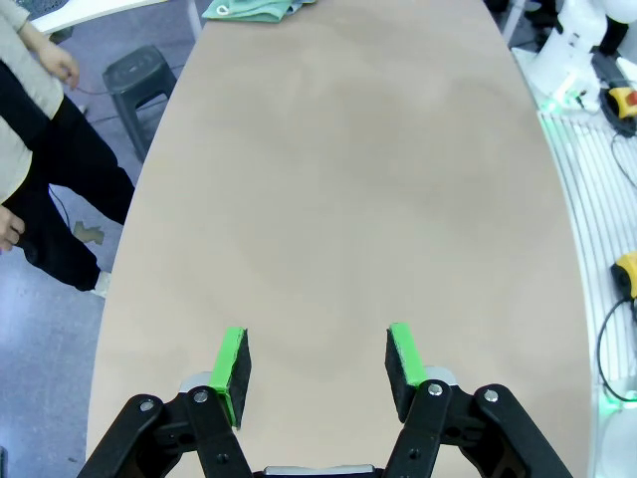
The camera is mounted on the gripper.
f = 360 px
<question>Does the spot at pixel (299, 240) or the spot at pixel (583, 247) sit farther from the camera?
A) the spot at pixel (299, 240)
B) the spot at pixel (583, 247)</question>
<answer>B) the spot at pixel (583, 247)</answer>
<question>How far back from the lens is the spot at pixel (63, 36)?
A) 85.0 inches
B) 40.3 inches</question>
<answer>A) 85.0 inches</answer>
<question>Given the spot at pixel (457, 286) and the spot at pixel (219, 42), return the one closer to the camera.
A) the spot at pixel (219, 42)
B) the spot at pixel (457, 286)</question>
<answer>B) the spot at pixel (457, 286)</answer>
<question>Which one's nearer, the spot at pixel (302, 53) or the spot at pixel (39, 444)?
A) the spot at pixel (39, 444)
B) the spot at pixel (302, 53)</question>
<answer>B) the spot at pixel (302, 53)</answer>
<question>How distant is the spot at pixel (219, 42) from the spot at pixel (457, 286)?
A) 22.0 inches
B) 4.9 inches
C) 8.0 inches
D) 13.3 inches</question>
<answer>A) 22.0 inches</answer>
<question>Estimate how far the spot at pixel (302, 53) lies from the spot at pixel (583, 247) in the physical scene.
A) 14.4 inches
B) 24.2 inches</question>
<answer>B) 24.2 inches</answer>
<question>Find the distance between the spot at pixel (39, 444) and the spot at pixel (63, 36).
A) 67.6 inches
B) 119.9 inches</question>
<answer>B) 119.9 inches</answer>
